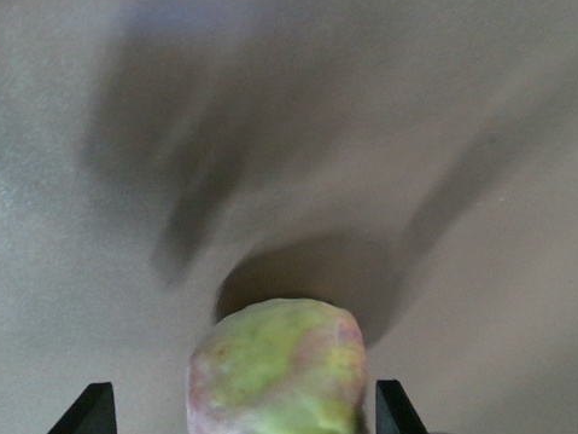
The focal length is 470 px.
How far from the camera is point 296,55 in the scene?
0.131m

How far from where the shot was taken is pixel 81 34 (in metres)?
0.120

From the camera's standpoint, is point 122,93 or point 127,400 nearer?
point 122,93

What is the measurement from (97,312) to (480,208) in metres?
0.149

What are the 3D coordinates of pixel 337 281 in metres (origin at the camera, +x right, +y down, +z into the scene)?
(0.019, 0.025, 0.184)

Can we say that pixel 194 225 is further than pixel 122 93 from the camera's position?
Yes

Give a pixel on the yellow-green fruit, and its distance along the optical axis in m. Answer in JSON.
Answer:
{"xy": [280, 408], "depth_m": 0.139}

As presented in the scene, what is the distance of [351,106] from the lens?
143 millimetres

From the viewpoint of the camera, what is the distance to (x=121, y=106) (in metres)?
0.131

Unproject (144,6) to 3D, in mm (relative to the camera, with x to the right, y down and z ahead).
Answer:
(-37, -54, 118)

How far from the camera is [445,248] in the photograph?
0.600 feet

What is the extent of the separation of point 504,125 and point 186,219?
11.0 centimetres

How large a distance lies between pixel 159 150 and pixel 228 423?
85 mm

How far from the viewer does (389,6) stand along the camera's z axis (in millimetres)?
128

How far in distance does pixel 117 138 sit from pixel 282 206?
57mm

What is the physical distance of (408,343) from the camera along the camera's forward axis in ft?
0.705

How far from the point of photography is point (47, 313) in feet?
0.563
